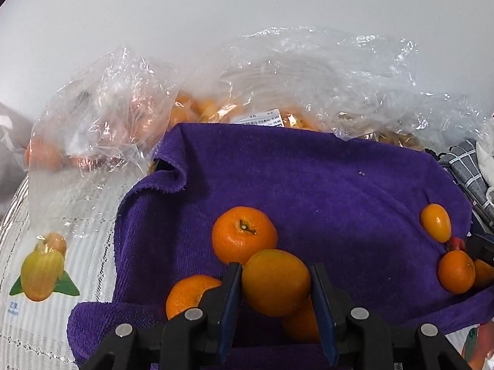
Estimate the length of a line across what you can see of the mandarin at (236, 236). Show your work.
True span ~ 4.0 cm
Edges: (213, 249), (269, 219)
Span in pixels = sqrt((269 - 213)**2 + (249 - 219)**2) = 64 px
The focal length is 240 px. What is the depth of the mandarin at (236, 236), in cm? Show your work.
Distance = focal length * true span / span in pixels = 240 * 4.0 / 64 = 15.0 cm
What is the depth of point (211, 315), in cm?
7.6
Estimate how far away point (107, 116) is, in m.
0.18
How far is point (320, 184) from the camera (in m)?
0.23
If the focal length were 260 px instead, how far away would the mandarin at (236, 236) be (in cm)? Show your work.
Distance = focal length * true span / span in pixels = 260 * 4.0 / 64 = 16.2 cm
